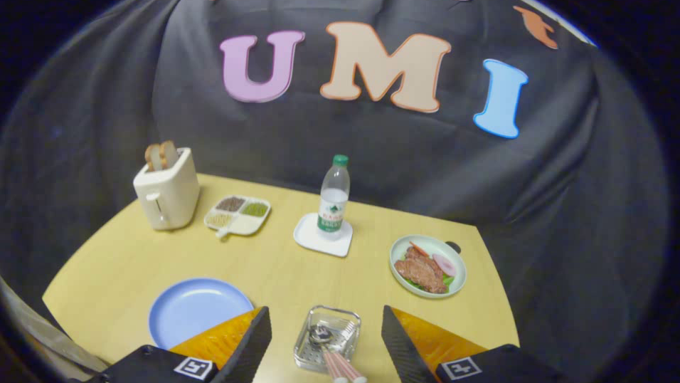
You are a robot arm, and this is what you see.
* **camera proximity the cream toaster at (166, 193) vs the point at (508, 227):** the cream toaster at (166, 193)
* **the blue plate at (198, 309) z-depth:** 31.2 cm
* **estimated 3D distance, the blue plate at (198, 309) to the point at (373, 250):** 41.7 cm
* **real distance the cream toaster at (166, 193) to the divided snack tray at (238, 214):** 20.6 cm
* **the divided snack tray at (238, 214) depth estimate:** 57.4 cm
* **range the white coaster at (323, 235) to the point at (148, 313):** 45.3 cm
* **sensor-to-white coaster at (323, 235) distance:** 54.5 cm
